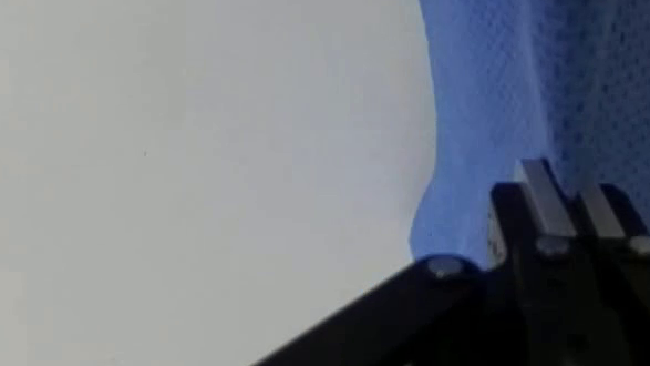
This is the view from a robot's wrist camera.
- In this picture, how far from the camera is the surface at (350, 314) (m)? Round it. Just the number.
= 0.11
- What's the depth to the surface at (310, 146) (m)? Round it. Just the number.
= 0.29
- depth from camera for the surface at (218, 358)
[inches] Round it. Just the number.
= 13
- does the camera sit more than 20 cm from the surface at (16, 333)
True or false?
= true
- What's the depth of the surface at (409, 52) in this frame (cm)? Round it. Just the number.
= 28
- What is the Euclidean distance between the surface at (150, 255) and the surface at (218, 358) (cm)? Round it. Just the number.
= 5
